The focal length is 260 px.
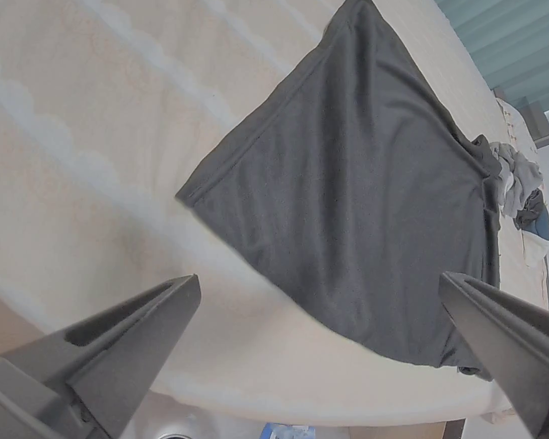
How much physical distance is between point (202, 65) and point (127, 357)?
162 millimetres

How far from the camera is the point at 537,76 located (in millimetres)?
978

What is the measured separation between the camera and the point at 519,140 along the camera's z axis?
0.880 meters

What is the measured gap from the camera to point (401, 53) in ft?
1.023

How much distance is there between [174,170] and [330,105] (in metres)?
0.141

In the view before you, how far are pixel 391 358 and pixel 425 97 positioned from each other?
1.176ft

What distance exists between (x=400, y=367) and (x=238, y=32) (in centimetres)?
31.8

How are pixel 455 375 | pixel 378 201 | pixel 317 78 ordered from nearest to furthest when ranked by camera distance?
pixel 317 78 → pixel 378 201 → pixel 455 375

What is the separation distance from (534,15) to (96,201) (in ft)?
6.262

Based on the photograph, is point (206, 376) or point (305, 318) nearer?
point (206, 376)

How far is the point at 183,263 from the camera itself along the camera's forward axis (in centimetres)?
13.7

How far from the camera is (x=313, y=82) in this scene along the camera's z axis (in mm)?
201

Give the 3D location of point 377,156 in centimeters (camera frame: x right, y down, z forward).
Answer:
(9.9, -5.9, 23.6)

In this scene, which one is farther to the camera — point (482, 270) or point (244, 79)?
point (482, 270)

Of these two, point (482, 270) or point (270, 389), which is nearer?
point (270, 389)

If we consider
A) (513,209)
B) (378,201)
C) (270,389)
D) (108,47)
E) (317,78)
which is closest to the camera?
(108,47)

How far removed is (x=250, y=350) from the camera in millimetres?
150

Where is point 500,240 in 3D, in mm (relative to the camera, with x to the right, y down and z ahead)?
(506, 78, 474)

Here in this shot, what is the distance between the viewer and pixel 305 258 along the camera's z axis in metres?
0.175

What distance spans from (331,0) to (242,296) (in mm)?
339

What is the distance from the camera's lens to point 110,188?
0.121 metres

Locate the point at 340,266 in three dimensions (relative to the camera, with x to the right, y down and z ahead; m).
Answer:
(0.047, 0.035, 0.190)

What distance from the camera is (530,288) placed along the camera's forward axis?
0.638 metres
